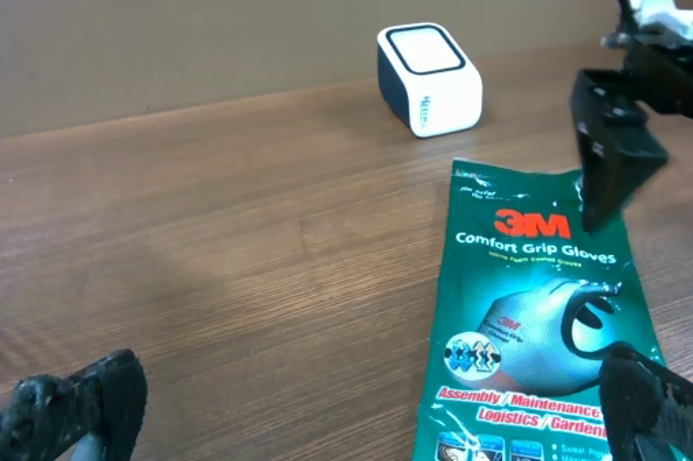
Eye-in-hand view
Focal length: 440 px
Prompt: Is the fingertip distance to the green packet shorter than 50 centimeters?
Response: Yes

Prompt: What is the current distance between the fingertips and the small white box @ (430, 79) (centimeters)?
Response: 41 centimeters

